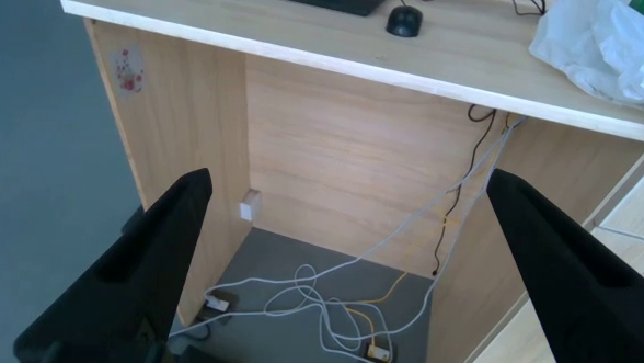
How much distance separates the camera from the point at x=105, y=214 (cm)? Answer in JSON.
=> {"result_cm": 139.2}
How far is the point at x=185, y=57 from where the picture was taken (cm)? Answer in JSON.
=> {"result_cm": 73.2}
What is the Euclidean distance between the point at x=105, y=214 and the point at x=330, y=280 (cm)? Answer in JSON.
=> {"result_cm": 90.4}
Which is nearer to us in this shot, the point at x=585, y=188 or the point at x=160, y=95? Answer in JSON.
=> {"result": "point at x=585, y=188"}
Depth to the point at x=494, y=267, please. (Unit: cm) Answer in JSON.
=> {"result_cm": 76.4}
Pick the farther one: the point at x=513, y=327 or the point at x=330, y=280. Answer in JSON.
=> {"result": "point at x=330, y=280"}
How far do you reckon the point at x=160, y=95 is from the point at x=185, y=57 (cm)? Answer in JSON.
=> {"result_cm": 9.9}
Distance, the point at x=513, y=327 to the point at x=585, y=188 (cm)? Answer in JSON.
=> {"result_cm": 29.0}
